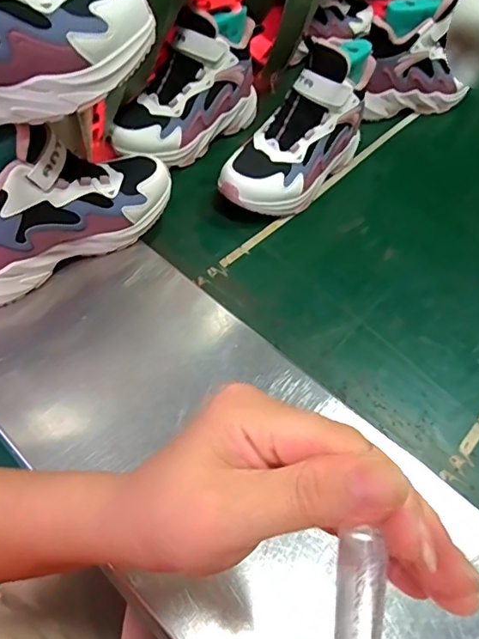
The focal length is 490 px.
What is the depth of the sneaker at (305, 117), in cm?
59.4
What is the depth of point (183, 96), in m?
0.587
